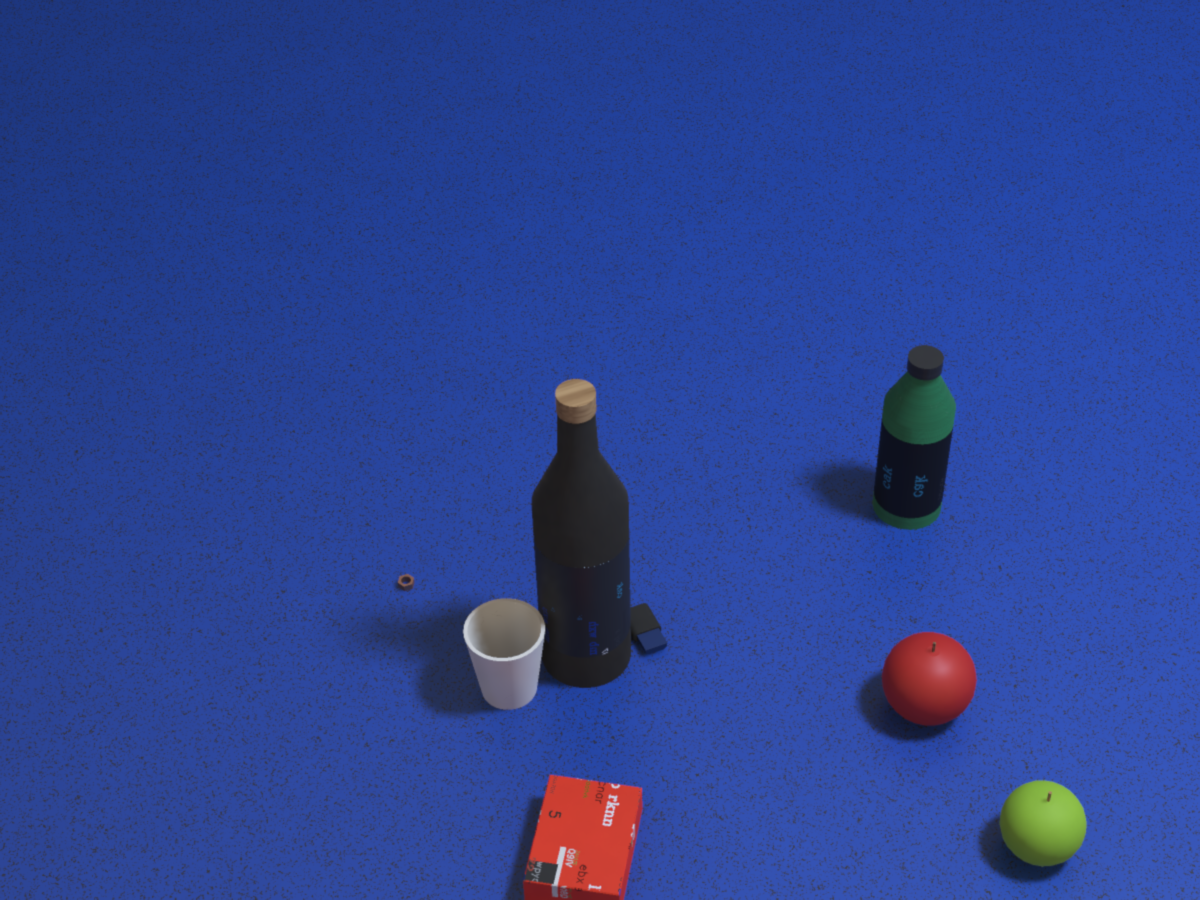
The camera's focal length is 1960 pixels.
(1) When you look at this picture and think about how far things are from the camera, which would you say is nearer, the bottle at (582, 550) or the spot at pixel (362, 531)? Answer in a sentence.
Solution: The bottle at (582, 550) is nearer.
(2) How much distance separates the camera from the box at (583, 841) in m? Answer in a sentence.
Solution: I'd say 1.48 metres.
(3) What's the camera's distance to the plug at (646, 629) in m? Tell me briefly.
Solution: Around 1.65 metres.
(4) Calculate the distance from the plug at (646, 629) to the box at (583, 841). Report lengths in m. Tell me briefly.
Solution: About 0.23 metres, straight-line.
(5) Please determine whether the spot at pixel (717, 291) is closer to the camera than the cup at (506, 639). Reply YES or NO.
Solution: NO
